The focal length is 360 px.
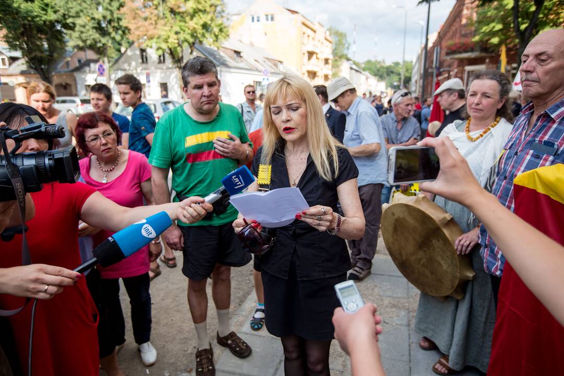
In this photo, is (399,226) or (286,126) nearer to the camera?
(286,126)

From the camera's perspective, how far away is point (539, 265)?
861 mm

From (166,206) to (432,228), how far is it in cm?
180

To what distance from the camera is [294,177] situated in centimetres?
225

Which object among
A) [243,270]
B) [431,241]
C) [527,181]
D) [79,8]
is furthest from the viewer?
[79,8]

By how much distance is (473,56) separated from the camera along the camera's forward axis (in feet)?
59.8

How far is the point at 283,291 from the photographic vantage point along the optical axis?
2.15 metres

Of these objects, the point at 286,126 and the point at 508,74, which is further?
the point at 508,74

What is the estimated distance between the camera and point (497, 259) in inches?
82.4

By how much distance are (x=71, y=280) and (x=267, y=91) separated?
4.91ft

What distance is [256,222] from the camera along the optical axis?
82.0 inches

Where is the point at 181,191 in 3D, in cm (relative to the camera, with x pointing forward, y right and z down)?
(288, -80, 3)

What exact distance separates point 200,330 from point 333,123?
2.72 m

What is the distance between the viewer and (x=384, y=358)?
297 centimetres

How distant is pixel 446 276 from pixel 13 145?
2.77m

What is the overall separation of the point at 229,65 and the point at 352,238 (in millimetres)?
33933

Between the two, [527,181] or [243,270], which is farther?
[243,270]

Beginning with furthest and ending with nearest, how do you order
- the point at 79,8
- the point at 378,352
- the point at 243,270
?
1. the point at 79,8
2. the point at 243,270
3. the point at 378,352

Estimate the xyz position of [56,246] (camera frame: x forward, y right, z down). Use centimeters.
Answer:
(178, -111, 29)

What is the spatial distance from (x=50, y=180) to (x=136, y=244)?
15.9 inches

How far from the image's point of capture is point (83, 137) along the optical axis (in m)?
2.91

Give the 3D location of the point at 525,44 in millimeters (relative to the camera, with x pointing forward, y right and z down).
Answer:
(5047, 3399, -2000)

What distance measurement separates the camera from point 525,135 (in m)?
1.99
